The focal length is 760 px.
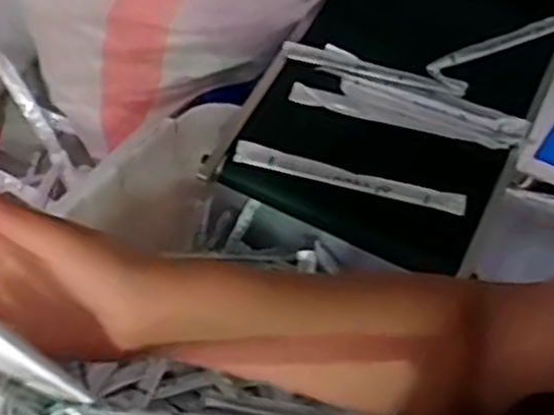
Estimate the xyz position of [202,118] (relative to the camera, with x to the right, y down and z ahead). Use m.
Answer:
(-0.103, -0.122, 1.045)

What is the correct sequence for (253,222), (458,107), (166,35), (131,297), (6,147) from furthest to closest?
(6,147)
(253,222)
(166,35)
(458,107)
(131,297)

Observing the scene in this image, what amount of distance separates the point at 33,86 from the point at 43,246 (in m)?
1.203

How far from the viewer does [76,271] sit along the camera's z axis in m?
0.356

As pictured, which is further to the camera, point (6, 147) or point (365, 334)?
point (6, 147)

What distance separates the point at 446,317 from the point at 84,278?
0.607ft

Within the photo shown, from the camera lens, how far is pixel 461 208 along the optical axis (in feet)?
3.012

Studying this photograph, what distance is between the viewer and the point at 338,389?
400mm

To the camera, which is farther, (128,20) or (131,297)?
(128,20)

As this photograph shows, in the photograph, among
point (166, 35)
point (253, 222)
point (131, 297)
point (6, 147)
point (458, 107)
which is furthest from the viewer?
point (6, 147)

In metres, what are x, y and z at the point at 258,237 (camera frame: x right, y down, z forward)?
(-0.030, 0.048, 1.228)

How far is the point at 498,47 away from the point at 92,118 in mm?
683

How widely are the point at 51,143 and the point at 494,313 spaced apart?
119.2 cm

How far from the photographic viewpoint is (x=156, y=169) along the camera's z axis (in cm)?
104.7

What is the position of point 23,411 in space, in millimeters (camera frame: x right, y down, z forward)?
(-113, 91, 341)

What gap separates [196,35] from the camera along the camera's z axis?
1067mm

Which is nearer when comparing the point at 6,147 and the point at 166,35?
the point at 166,35

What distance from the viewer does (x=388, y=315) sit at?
0.397m

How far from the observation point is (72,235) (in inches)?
13.90

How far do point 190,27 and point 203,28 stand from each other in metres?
0.017

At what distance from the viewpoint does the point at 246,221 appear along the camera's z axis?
1.215 m

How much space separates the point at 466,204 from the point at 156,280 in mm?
623

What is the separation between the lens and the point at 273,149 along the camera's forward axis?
3.129ft
